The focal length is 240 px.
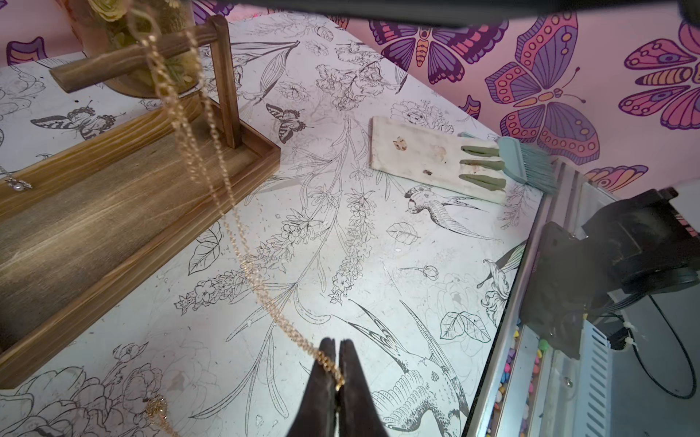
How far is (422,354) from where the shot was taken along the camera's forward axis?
267 millimetres

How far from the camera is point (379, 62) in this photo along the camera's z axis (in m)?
0.595

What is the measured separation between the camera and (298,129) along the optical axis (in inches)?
16.11

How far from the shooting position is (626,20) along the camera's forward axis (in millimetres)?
383

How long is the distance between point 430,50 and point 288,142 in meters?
0.440

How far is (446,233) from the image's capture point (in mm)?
361

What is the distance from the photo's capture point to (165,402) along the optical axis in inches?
7.98

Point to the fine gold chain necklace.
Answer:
(273, 309)

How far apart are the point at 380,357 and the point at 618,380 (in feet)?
0.979

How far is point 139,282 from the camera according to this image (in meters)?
0.237

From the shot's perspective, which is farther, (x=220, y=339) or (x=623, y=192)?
(x=623, y=192)

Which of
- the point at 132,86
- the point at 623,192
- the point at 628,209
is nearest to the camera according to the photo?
the point at 628,209

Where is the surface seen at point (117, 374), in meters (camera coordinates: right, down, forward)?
(-0.184, 0.126, 0.205)

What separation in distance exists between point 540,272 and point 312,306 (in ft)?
1.074

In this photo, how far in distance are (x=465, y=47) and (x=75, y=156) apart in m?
0.684

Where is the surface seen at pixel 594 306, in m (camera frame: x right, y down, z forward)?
(0.340, 0.115, 0.326)

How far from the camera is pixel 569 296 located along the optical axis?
12.86 inches

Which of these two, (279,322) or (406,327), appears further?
(406,327)
